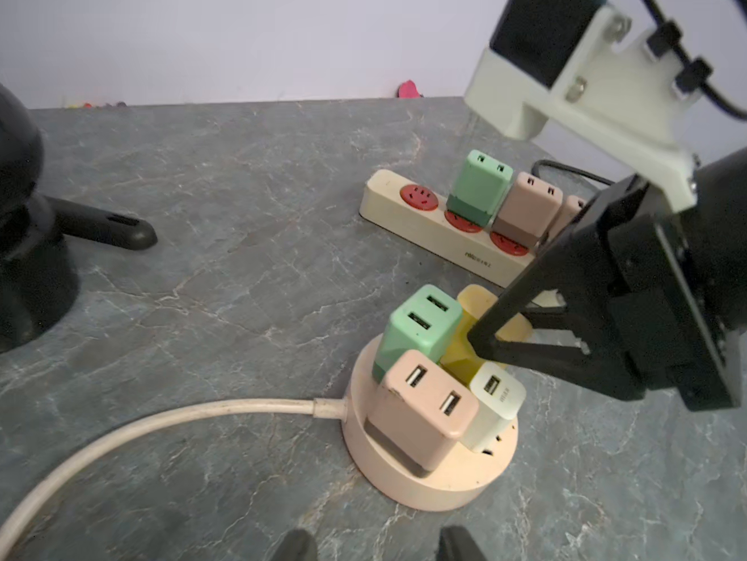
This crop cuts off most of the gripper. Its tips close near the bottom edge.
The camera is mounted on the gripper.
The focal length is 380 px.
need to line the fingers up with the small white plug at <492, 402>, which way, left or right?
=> Right.
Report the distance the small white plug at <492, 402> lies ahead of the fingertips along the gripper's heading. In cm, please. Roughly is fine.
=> 8 centimeters.
